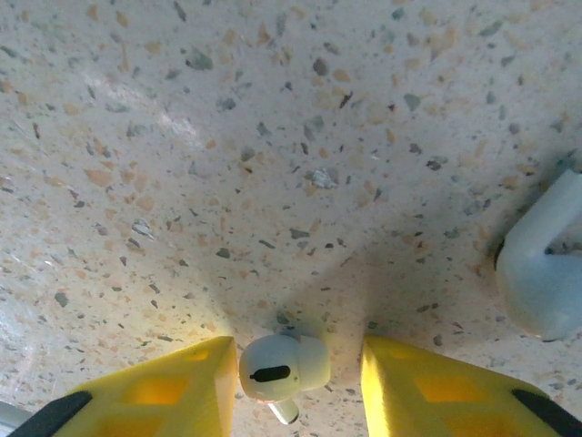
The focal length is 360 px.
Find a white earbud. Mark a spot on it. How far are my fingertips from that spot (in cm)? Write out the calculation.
Where the fingertips would meet: pixel (297, 354), depth ≈ 9.3 cm
White earbud: pixel (540, 284), depth ≈ 6.5 cm
Forward = object depth − fingertip depth = 6.5 − 9.3 = -2.8 cm
Right of the fingertips ≈ 4.5 cm
Down from the fingertips ≈ -2.3 cm
Total distance = √(forward² + right² + down²) = √((-2.8)² + 4.5² + (-2.3)²) = 5.8 cm
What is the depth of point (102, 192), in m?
0.075
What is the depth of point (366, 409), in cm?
8.7
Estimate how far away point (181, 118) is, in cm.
6.5
